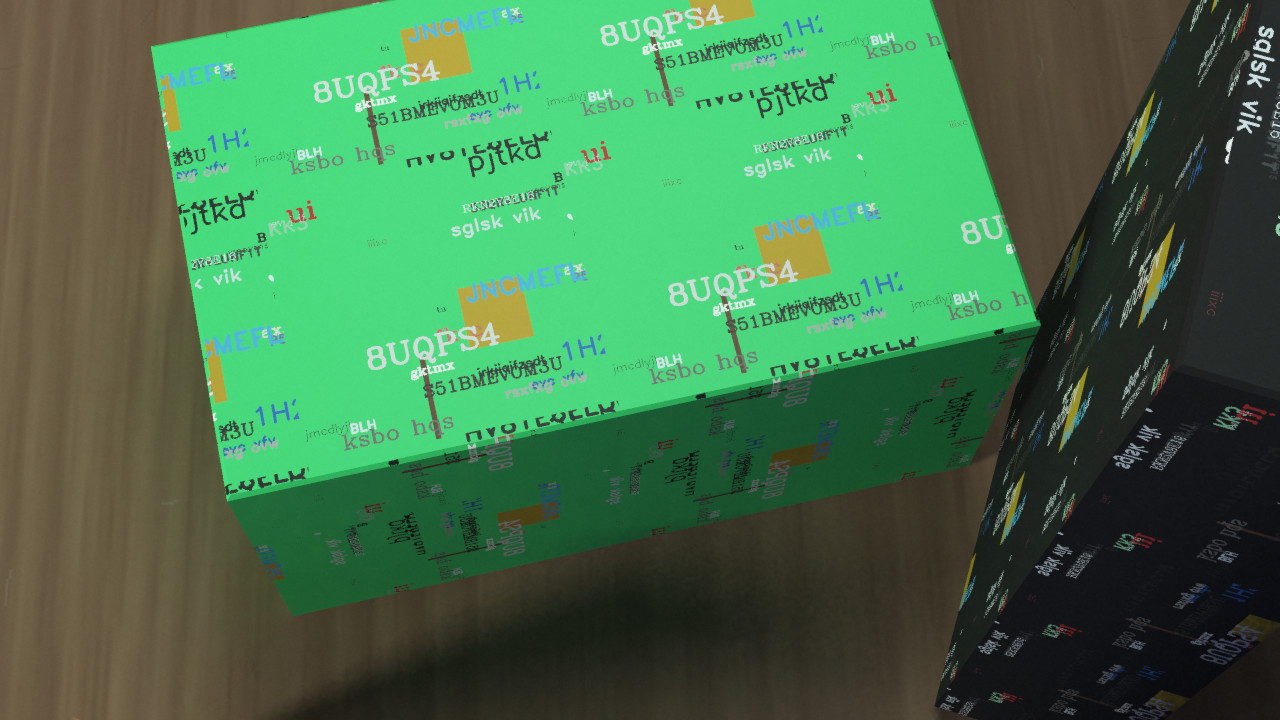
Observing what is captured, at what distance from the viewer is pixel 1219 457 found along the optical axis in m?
0.266

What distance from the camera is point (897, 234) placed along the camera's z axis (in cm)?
37.8

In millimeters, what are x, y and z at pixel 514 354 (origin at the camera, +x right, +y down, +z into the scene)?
(-23, -1, 368)

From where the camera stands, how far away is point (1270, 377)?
24.5 cm

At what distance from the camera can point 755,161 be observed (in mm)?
384

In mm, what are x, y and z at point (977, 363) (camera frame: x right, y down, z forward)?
(65, 1, 384)

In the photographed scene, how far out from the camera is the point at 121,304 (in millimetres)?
460

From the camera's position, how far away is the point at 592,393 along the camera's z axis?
0.366 metres

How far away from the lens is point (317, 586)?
1.368 ft

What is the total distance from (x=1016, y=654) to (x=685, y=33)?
135 mm

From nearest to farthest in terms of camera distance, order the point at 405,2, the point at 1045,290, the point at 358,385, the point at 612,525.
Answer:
1. the point at 358,385
2. the point at 405,2
3. the point at 612,525
4. the point at 1045,290

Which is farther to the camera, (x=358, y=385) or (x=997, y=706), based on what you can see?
(x=997, y=706)

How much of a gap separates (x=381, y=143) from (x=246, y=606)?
113 mm

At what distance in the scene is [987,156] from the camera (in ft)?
1.566

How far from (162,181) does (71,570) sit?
0.095 metres

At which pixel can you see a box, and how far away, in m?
(579,273), 0.374 m

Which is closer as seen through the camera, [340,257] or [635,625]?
[340,257]

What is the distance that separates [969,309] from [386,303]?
0.108m
